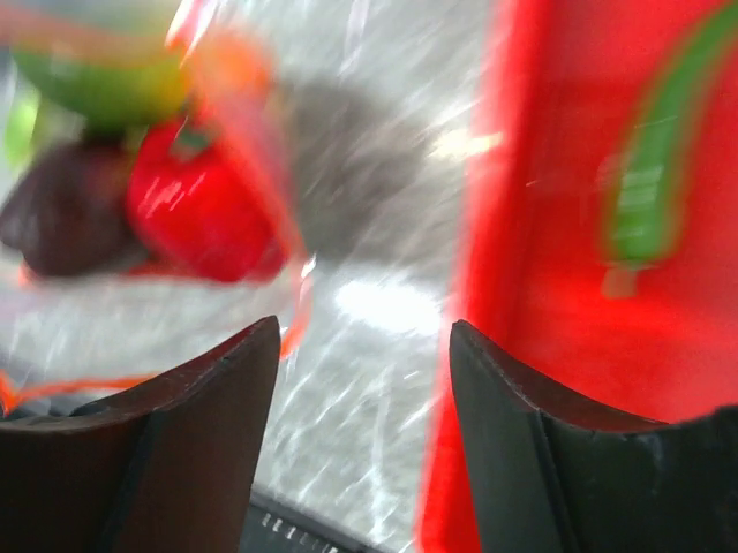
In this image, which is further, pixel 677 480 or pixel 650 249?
pixel 650 249

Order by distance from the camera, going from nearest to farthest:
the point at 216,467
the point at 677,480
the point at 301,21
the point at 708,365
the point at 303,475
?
the point at 677,480
the point at 216,467
the point at 708,365
the point at 301,21
the point at 303,475

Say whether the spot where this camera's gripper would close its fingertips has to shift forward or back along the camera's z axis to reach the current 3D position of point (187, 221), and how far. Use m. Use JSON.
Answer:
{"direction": "forward", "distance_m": 0.047}

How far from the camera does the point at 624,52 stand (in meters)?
0.244

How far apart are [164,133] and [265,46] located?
152 millimetres

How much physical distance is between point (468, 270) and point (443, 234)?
8.4 cm

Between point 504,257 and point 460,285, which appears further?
point 504,257

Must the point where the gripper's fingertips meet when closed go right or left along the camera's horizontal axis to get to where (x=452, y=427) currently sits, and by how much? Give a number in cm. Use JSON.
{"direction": "right", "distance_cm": 4.3}

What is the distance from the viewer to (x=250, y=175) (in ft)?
0.646

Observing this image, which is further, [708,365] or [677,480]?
[708,365]

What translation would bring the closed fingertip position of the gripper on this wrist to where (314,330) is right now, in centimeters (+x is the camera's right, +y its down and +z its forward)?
(-4.3, 2.4, 19.2)

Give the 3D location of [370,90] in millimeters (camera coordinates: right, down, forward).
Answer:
(-5, -122, 300)

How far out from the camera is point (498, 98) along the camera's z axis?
7.92 inches

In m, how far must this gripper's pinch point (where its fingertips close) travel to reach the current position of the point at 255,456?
0.050

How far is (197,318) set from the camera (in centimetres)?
37.9

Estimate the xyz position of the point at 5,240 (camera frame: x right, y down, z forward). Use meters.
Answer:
(-0.179, -0.016, 0.215)

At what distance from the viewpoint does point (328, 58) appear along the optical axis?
307 millimetres

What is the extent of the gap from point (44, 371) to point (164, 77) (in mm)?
401

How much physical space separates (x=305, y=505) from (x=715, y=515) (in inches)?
15.10

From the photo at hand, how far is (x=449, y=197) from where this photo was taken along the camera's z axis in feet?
0.959

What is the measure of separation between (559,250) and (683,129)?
0.088 m

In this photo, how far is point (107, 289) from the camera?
412 mm

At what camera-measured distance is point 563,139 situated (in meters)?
0.260

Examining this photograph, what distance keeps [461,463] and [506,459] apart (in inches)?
6.95

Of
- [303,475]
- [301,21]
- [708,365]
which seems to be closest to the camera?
[708,365]

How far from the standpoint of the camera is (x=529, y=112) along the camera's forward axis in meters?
0.231

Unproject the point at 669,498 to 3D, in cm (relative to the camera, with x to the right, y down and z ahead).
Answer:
(2.6, 2.0, 4.1)
